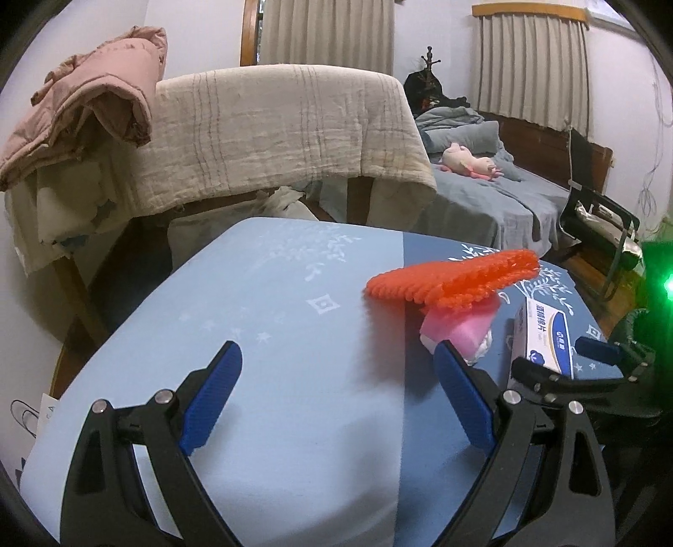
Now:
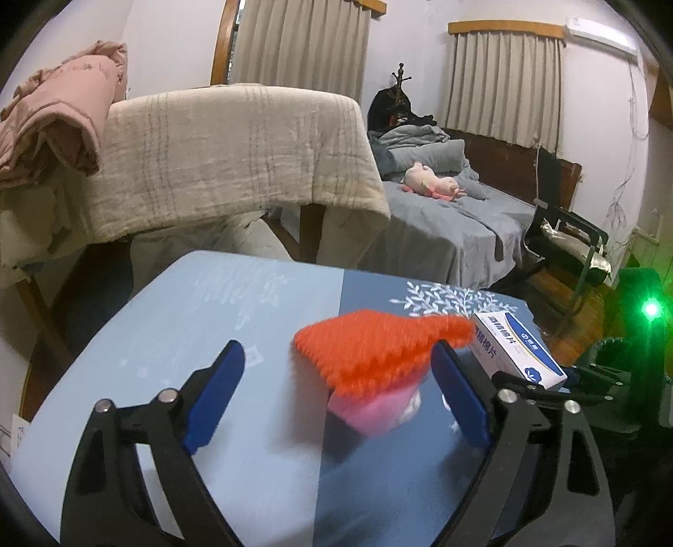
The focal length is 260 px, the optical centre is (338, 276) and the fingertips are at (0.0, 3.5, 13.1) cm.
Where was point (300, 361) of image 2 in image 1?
[376, 305]
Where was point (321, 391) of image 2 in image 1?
[398, 331]
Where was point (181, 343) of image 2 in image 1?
[249, 297]
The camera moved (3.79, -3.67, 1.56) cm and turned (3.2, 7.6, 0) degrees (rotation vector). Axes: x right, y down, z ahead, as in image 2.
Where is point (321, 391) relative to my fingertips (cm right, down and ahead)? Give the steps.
Match in image 1: (398, 331)
Lens distortion: too large to triangulate
Estimated depth ≈ 20.6 cm
Right of the camera ≈ -1.5 cm
Down from the camera ≈ 9.9 cm
From the fingertips = (right, down, depth) − fingertips = (-1.5, 9.9, 20.6) − (0.0, 3.5, 13.1) = (-1.5, 6.4, 7.5) cm
If I closed now, would that point be between the fingertips? no
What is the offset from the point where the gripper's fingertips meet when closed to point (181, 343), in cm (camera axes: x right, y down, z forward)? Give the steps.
Match in image 1: (249, 297)
Lens distortion: too large to triangulate
Estimated depth ≈ 22.6 cm
Right of the camera ≈ -16.3 cm
Down from the camera ≈ 6.9 cm
From the fingertips = (right, down, depth) − fingertips = (-16.3, 6.9, 22.6) − (0.0, 3.5, 13.1) = (-16.3, 3.4, 9.5) cm
If I closed now, would that point be between the fingertips? no
